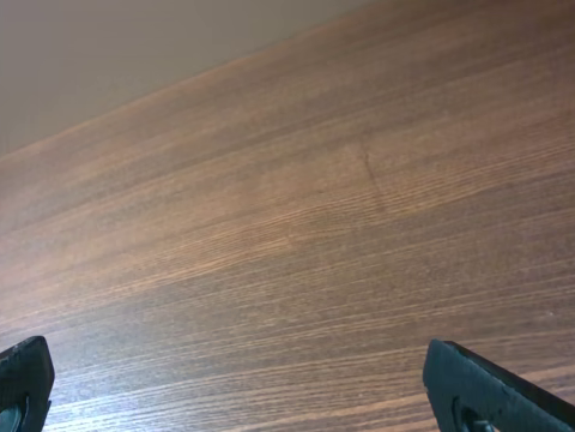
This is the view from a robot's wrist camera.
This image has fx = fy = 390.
depth reading for the point at (x=522, y=163) = 0.29 m
the point at (x=41, y=378) distance from lens = 0.08 m
depth of the point at (x=49, y=173) = 0.51 m
the point at (x=382, y=271) camera depth = 0.26 m
foreground pick, the point at (x=95, y=307) vs the point at (x=101, y=72) = the point at (x=95, y=307)
Distance (the point at (x=522, y=163), the point at (x=41, y=378)) = 0.31 m
distance from camera to the point at (x=256, y=276) = 0.29 m
